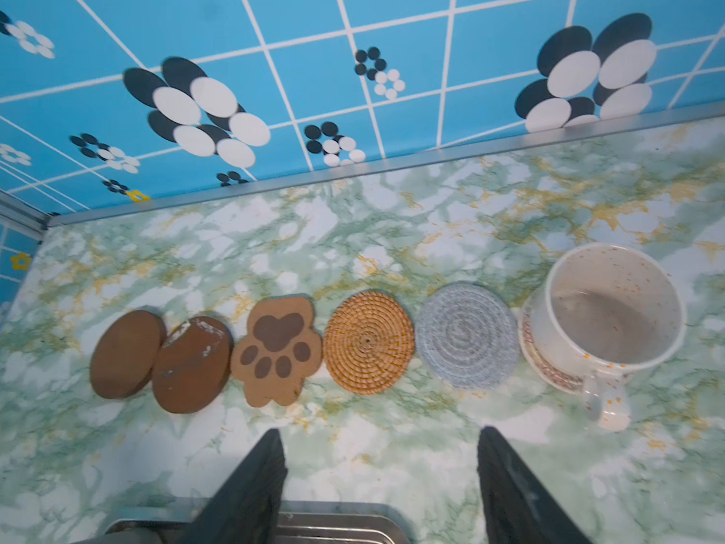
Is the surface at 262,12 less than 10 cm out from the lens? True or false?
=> False.
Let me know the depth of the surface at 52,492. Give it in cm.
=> 42.4 cm.
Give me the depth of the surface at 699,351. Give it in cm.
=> 28.3 cm.
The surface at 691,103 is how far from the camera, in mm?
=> 386 mm.
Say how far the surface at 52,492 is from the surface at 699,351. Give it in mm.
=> 717 mm.
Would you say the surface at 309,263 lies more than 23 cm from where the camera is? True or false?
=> True.
